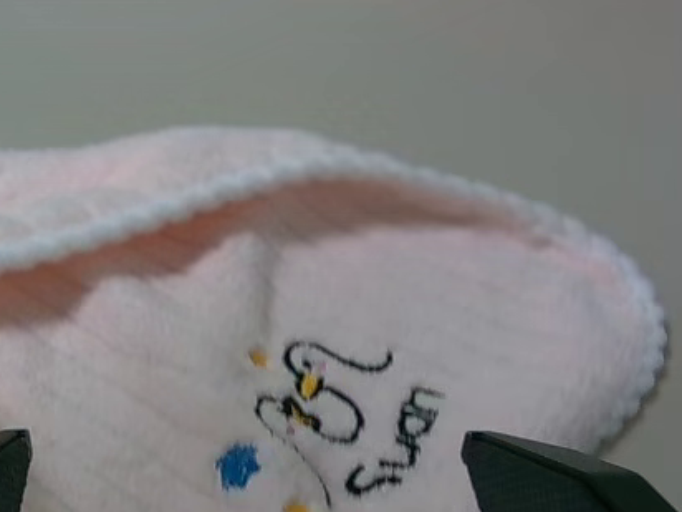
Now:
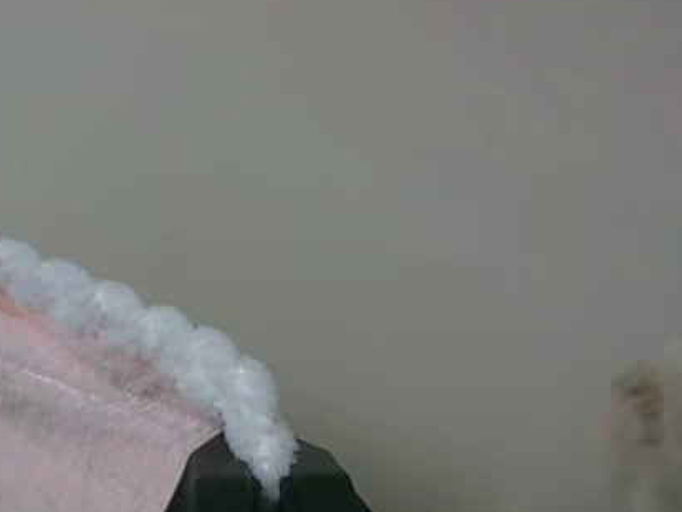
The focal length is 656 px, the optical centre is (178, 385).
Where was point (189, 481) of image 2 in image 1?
on the gripper
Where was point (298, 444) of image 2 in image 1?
on the gripper
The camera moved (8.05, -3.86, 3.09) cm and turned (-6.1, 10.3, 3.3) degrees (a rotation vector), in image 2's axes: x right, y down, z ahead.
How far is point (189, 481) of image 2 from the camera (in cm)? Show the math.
Match in image 1: it moves with the camera, so can't triangulate
Estimated depth ≈ 7.9 cm
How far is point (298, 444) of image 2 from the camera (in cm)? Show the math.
Match in image 1: it moves with the camera, so can't triangulate
Estimated depth ≈ 8.7 cm
